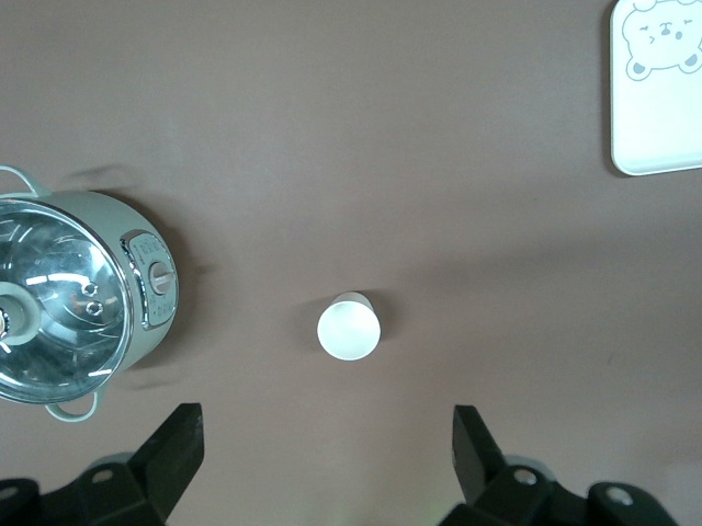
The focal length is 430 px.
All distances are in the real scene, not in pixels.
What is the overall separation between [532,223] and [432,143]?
0.17 meters

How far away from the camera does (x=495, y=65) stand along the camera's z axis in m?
0.53

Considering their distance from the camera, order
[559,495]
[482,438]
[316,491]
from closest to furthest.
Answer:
[559,495], [482,438], [316,491]

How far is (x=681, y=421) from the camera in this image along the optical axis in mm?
621

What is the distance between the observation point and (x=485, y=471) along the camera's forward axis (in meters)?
0.12

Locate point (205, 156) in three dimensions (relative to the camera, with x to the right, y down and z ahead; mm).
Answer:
(-199, -150, 567)

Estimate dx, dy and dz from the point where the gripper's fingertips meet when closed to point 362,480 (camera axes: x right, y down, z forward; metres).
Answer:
(0.023, 0.270, 0.496)

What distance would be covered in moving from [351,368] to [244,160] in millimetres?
330

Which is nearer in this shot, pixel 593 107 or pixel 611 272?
pixel 593 107

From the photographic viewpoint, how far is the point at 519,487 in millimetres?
101

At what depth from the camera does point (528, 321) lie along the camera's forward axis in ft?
1.96

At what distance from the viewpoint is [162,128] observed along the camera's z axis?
1.843ft

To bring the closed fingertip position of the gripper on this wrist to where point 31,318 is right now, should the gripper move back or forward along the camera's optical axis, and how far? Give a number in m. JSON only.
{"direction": "forward", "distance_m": 0.277}

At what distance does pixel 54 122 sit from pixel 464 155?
1.799ft

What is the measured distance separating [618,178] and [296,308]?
46.7cm

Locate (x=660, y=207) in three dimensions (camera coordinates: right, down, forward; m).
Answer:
(0.408, -0.080, 0.561)

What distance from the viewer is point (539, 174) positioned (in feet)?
1.83

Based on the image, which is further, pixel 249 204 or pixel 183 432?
pixel 249 204

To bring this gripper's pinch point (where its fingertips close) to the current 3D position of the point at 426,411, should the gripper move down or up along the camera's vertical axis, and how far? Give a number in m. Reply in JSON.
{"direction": "down", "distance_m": 0.152}

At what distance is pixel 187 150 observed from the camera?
0.57m

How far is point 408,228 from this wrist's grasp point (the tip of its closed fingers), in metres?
0.44

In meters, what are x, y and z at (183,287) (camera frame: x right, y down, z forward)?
(-0.244, 0.028, 0.606)

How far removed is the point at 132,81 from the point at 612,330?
73.7 cm

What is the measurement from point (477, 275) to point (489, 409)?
20.5cm

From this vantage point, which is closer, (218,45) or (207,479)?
(218,45)

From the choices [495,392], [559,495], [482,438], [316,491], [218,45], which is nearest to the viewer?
[559,495]

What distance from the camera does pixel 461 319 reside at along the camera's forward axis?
23.69 inches
